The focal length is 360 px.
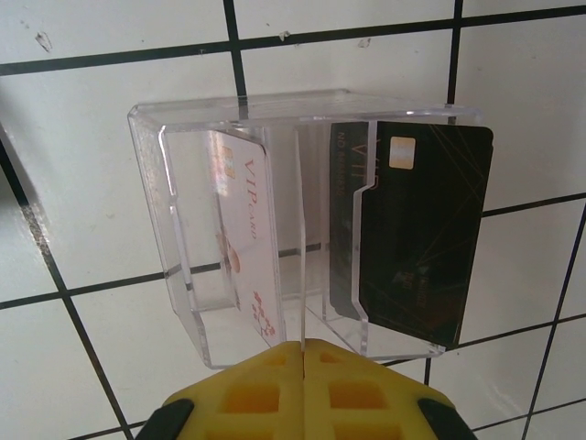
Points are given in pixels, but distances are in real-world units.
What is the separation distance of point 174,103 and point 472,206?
4.84 inches

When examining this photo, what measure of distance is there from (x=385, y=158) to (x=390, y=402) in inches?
3.40

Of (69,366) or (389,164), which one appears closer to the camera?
(389,164)

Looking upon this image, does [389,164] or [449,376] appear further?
[449,376]

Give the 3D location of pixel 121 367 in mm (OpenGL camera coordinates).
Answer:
(-95, -80, -200)

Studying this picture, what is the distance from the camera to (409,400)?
2.39 inches

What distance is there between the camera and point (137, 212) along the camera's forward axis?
0.167 m

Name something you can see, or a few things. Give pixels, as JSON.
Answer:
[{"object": "clear tray", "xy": [247, 102]}]

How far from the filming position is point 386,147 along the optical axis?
0.411ft

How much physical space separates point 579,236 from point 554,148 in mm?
70

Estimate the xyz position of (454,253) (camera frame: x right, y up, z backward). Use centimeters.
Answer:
(5.9, -1.1, -13.1)

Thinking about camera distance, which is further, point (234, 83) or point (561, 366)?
point (561, 366)

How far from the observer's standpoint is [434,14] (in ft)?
0.516

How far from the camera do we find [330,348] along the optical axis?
0.082m

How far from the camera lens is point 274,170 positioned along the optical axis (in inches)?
6.52

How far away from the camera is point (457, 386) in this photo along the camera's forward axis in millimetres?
267

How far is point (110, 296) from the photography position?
0.181 m
